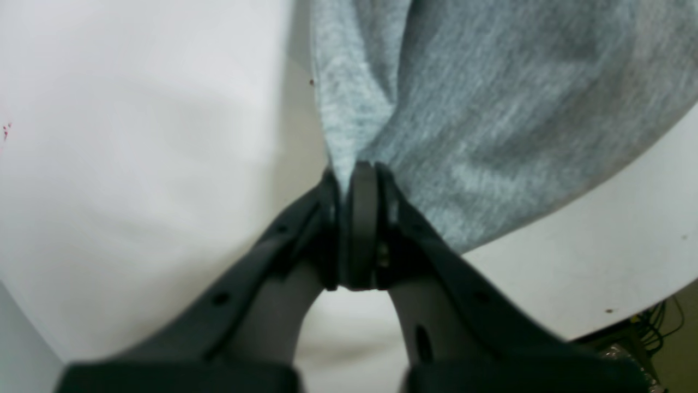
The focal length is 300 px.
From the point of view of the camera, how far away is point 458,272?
0.226 ft

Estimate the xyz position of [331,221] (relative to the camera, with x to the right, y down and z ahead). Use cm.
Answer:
(-0.7, 0.7, 9.3)

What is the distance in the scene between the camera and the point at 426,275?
2.92 inches

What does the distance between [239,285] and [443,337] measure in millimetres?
47

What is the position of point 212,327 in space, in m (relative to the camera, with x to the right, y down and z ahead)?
(-0.026, 0.024, 0.055)

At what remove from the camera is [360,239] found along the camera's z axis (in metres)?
0.091

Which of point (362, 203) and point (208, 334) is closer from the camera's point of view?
point (208, 334)

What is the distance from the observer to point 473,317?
0.187 feet

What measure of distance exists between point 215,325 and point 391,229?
53 millimetres

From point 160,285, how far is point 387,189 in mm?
230

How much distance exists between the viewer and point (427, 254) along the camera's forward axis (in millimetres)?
74

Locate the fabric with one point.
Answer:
[491, 109]

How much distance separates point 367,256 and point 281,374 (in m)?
0.054

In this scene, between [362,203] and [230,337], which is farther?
[362,203]

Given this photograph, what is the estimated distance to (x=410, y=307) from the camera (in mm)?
85

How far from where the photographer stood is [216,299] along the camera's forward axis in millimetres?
62

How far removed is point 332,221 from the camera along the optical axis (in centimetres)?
9.3
